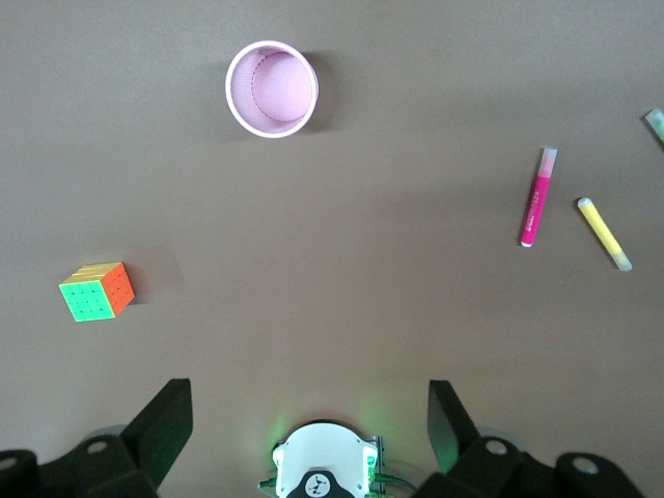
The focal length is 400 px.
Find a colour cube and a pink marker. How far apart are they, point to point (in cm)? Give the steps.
Colour cube: at (98, 291), depth ≈ 53.0 cm
Pink marker: at (537, 199), depth ≈ 52.0 cm
Difference in the image plane ≈ 59.1 cm
Depth difference = 53.0 - 52.0 = 1.0 cm
Total distance = sqrt(difference in the image plane^2 + depth difference^2) = sqrt(59.1^2 + 1.0^2) = 59.1 cm
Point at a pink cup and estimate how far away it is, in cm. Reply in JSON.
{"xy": [271, 80], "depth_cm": 47.1}
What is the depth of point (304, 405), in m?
0.683
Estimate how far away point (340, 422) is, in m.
0.697
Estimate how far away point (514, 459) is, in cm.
10.0
